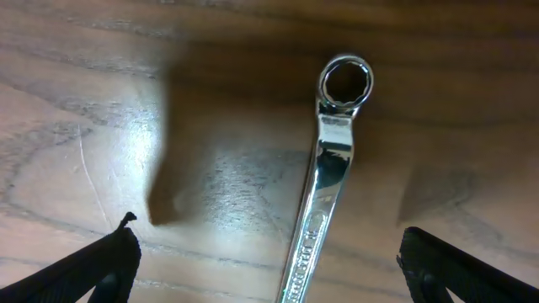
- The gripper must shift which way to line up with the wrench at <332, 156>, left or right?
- Right
